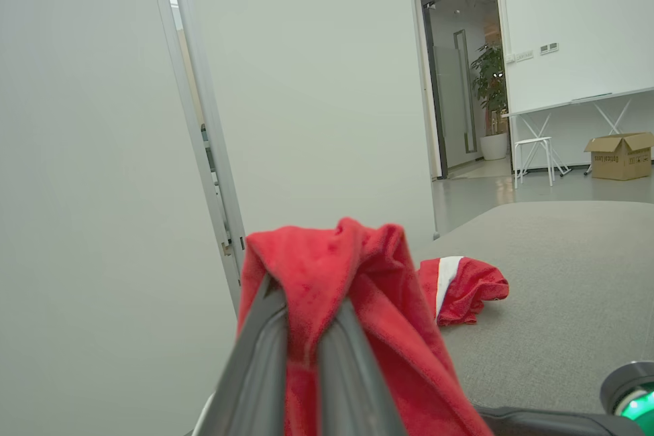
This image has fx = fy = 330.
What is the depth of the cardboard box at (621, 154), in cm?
268.2
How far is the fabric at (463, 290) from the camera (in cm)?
52.7
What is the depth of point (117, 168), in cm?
68.5
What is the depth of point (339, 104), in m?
1.07
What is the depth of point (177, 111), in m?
0.76
